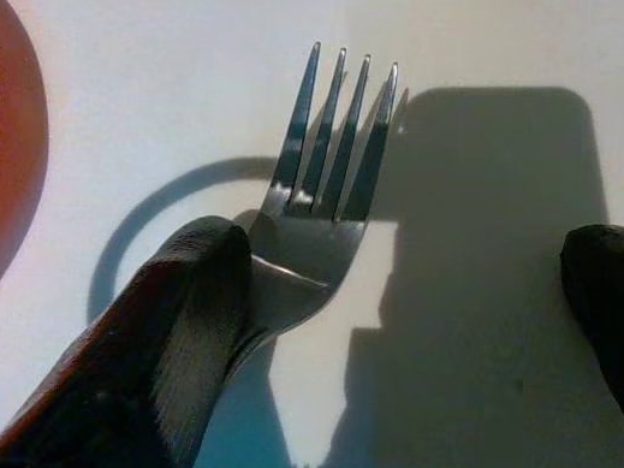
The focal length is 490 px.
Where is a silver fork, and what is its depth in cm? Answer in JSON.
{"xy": [305, 234], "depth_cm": 11.4}
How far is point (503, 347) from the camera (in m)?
0.100
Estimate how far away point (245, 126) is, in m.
0.129
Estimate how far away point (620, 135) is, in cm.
12.2
